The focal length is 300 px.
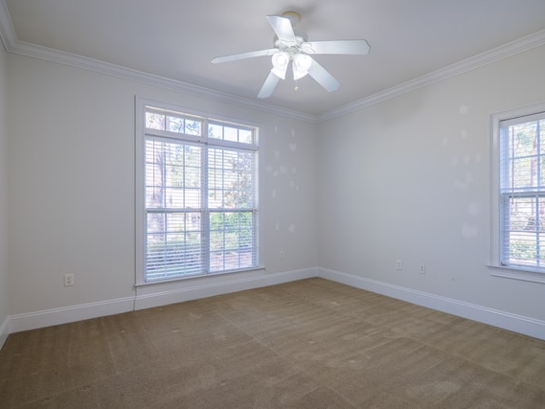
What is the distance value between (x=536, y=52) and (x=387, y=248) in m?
2.49

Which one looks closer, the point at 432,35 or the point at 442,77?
the point at 432,35

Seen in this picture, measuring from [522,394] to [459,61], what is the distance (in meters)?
2.97

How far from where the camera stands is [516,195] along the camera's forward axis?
278 centimetres

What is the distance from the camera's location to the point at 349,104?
14.3ft

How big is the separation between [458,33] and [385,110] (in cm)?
140

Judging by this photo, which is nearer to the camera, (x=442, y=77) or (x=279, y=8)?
(x=279, y=8)

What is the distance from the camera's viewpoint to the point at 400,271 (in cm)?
374

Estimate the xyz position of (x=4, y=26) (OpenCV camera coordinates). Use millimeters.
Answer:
(-2153, -1432, 2474)

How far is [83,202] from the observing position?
3.15 meters

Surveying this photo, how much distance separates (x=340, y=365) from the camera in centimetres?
220

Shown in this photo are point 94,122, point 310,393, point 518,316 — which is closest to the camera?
point 310,393

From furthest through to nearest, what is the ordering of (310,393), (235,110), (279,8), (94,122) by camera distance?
(235,110) > (94,122) > (279,8) > (310,393)

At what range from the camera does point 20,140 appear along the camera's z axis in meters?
2.87

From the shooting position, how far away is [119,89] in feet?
11.0

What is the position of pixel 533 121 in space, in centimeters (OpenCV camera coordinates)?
(238, -76, 267)

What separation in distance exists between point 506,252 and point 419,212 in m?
0.95

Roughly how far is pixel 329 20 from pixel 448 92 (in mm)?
1723

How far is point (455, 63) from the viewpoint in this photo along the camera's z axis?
3.11 m

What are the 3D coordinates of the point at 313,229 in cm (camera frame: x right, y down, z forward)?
(70, 42, 502)

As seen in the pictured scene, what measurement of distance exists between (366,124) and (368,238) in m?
1.61

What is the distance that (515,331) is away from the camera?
2.71m

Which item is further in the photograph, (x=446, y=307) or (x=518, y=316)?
(x=446, y=307)
